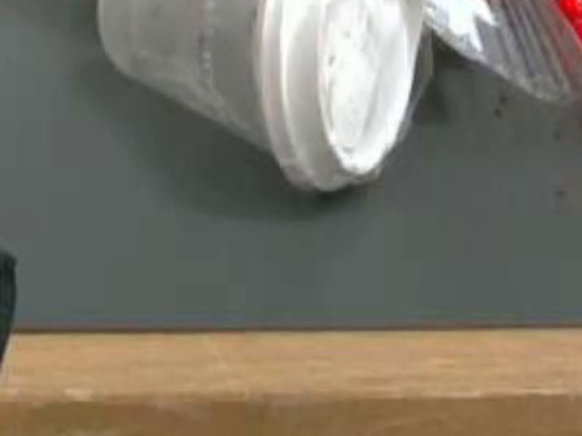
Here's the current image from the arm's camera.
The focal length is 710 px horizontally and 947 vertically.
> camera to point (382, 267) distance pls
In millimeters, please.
269 millimeters, roughly.
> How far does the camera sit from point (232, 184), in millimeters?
Maybe 306 millimeters.
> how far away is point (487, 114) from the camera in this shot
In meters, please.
Point (487, 114) sits about 0.38 meters away.
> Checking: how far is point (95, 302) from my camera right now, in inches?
Close to 9 inches.
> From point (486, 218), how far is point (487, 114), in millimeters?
Roughly 95 millimeters.
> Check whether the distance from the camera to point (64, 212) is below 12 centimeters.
No
